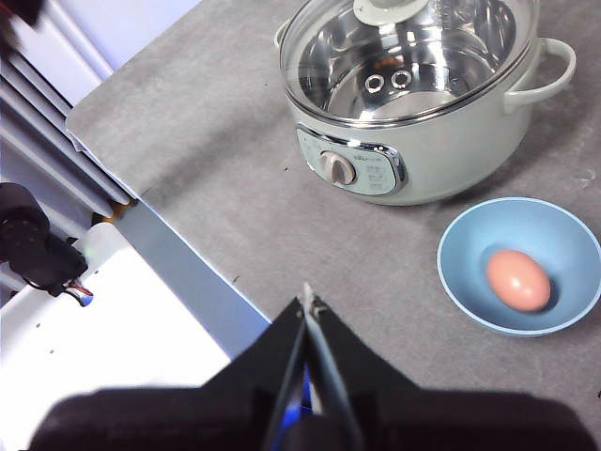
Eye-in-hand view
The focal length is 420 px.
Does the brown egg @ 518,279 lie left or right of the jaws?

It's right for the brown egg @ 518,279.

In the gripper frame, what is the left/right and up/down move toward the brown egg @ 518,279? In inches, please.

Move the gripper 6.9 inches to the right and 3.9 inches down.

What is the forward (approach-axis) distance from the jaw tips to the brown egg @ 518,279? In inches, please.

Something like 7.8 inches.

